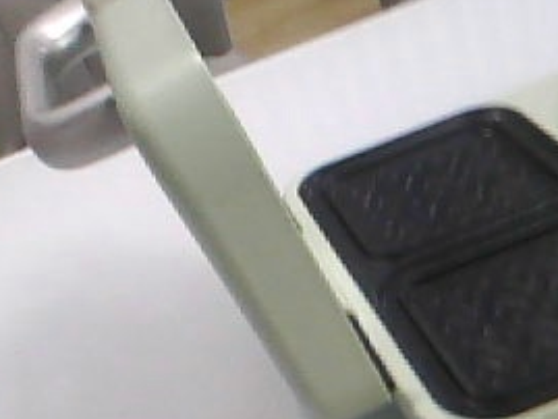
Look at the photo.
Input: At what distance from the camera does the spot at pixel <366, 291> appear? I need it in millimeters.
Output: Approximately 488 millimeters.
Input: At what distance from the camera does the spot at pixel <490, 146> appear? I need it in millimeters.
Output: Approximately 573 millimeters.
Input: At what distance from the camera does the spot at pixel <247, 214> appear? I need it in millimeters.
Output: Approximately 316 millimeters.
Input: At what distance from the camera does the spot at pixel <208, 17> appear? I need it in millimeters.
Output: Approximately 1726 millimeters.
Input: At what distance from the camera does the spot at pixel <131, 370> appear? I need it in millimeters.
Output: Approximately 594 millimeters.
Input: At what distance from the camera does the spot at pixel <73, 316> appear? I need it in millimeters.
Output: Approximately 662 millimeters.
